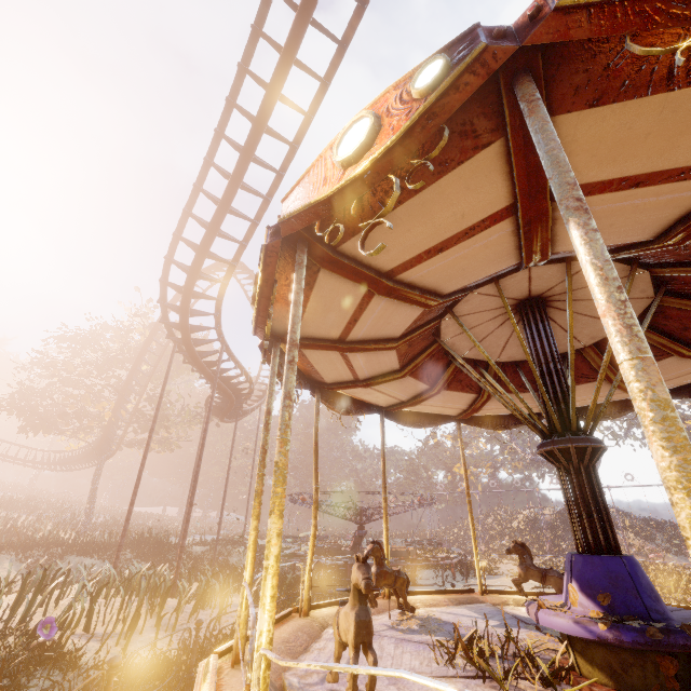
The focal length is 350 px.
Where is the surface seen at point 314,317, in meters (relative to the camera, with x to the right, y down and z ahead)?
(-0.38, -0.34, 4.21)

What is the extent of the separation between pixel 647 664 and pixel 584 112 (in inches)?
170

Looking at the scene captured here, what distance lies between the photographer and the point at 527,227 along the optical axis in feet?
9.11

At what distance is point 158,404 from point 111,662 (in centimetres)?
1099

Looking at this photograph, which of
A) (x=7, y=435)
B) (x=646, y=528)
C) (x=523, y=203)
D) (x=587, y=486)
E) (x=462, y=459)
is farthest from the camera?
(x=7, y=435)

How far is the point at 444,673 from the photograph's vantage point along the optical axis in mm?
3320

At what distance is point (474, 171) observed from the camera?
96.1 inches

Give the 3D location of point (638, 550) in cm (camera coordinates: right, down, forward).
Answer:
(2747, 1917, 3238)

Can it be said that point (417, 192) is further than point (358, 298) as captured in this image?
No

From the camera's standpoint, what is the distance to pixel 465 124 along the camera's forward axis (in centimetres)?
224

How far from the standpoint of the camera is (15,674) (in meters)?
5.38

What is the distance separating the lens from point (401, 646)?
400cm

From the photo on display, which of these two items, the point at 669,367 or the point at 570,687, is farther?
the point at 669,367

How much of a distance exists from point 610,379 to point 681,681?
4050mm

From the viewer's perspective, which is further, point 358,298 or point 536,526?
point 536,526

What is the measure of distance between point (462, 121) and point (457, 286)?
1.71m

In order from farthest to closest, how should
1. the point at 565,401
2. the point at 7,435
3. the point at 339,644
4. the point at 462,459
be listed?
1. the point at 7,435
2. the point at 462,459
3. the point at 565,401
4. the point at 339,644

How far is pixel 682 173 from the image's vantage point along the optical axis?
239 cm

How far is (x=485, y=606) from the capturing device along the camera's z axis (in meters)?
5.97

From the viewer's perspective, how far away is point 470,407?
712cm

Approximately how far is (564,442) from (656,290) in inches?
90.6

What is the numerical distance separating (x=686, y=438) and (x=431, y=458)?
8092cm

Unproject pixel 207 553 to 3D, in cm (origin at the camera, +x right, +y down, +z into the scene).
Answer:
(-1002, 1512, 2514)
